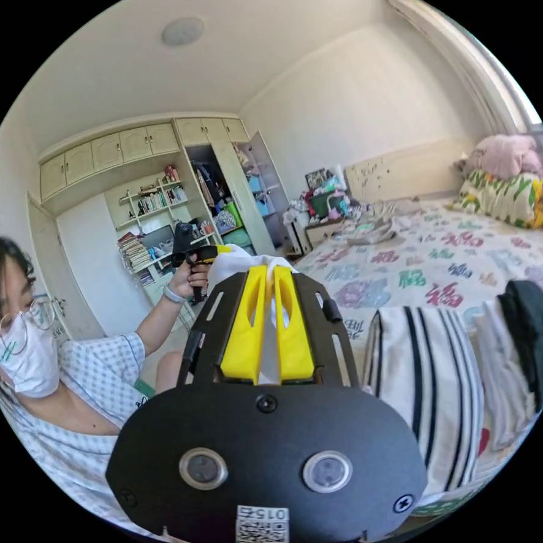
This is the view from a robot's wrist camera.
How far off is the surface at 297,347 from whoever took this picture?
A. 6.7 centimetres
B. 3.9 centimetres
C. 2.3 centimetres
A
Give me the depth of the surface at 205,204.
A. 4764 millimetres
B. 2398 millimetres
B
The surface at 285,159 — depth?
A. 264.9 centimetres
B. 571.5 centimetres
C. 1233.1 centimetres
A
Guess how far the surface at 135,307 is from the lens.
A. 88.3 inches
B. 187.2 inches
A
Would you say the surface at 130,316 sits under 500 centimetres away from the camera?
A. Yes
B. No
A
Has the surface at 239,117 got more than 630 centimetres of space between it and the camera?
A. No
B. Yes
A
